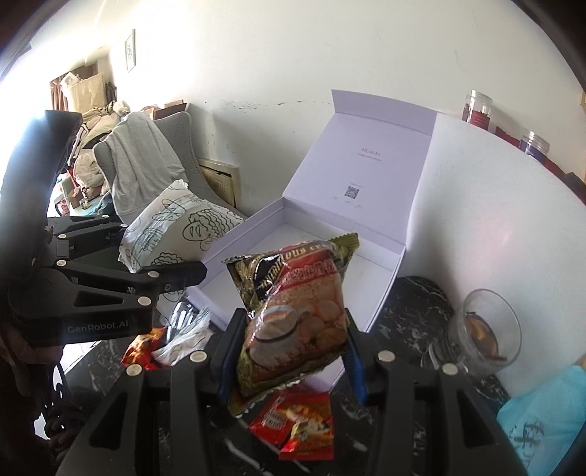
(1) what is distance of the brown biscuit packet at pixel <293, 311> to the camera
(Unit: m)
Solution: 0.083 meters.
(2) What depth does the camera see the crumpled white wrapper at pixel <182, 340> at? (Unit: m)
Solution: 0.203 meters.
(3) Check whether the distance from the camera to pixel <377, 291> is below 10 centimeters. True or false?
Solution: False.
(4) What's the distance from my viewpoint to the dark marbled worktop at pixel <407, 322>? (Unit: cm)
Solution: 26.8 centimeters.
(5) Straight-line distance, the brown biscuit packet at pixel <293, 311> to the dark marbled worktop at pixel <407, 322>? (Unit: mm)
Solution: 253 millimeters.
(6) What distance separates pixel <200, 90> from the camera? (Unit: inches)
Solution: 29.2 inches.
